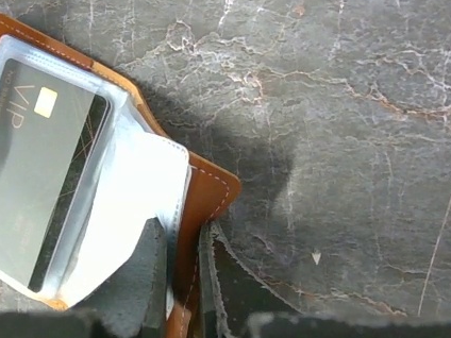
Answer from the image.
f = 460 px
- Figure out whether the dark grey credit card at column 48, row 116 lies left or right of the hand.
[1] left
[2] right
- 1
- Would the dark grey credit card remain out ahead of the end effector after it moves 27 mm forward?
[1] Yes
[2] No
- 1
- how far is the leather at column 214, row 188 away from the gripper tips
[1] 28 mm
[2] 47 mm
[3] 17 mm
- 3
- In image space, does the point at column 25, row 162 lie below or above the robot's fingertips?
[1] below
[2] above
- 2
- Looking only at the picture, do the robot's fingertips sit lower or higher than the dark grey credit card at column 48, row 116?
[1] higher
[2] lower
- 2
